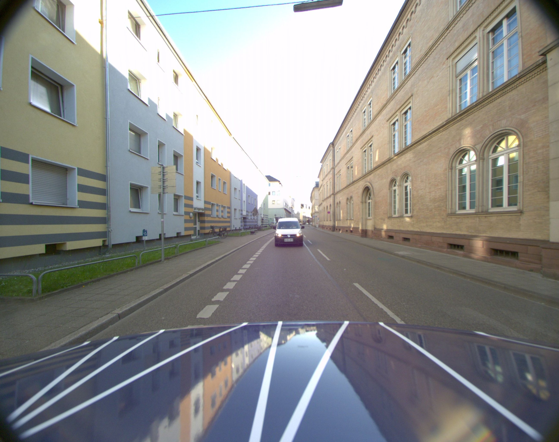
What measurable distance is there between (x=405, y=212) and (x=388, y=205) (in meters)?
1.74

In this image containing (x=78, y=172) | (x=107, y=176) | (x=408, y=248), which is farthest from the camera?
(x=408, y=248)

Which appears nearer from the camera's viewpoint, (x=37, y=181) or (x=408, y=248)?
(x=37, y=181)

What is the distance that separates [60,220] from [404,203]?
1881 centimetres

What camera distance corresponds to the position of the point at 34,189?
18.9 ft

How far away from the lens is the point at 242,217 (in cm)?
2881

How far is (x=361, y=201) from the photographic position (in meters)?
19.3

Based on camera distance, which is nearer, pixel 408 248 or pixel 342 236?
pixel 408 248

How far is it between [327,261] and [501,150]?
714 cm

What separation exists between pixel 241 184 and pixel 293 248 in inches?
741

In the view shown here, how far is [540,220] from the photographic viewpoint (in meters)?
5.52

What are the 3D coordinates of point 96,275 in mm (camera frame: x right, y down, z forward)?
(-5032, 1411, 5351)

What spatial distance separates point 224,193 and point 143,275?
55.0ft

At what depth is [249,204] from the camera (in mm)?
32808

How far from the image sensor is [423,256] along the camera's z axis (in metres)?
9.02

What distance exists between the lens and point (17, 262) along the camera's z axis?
5197mm

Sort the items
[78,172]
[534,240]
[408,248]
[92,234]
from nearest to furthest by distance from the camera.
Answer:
[534,240] < [78,172] < [92,234] < [408,248]

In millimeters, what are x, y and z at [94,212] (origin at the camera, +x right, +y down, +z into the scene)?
(-6972, -418, 7337)

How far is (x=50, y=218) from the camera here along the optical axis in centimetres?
596

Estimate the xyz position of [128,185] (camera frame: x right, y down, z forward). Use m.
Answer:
(-6.94, -1.72, 8.97)

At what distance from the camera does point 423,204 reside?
10.4 m

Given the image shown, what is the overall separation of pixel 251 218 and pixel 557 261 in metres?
31.5

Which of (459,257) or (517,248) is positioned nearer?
(517,248)
